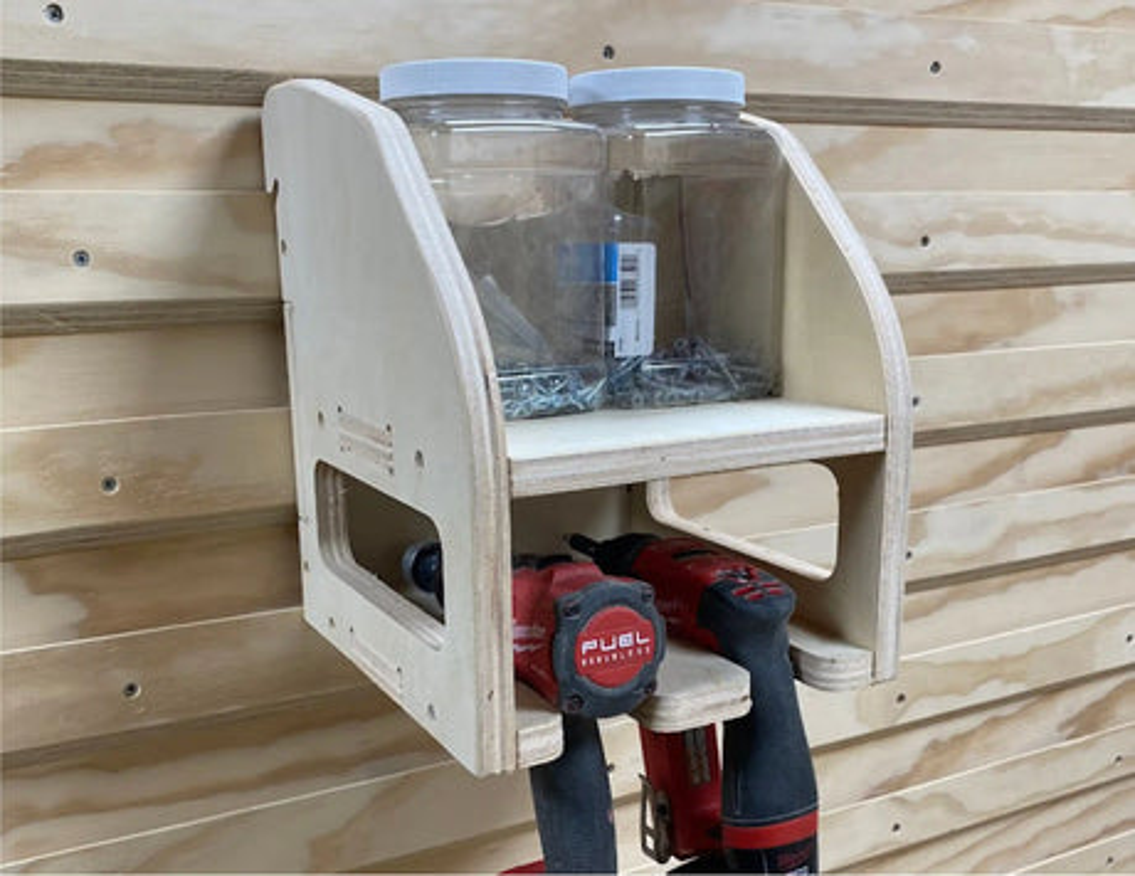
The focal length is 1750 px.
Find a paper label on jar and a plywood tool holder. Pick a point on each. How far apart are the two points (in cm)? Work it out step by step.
Paper label on jar: pixel (630, 299), depth ≈ 91.4 cm
Plywood tool holder: pixel (556, 467), depth ≈ 81.2 cm
Difference across the image ≈ 9.4 cm
Depth difference = 91.4 - 81.2 = 10.2 cm
Distance = sqrt(difference across the image^2 + depth difference^2) = sqrt(9.4^2 + 10.2^2) = 13.9 cm
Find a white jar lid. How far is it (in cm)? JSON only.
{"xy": [472, 77], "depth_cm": 86.2}
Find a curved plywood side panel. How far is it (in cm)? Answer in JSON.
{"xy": [393, 408], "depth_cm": 85.0}
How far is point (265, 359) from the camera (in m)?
1.029
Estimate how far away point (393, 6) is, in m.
1.011
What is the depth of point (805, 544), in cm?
124.6
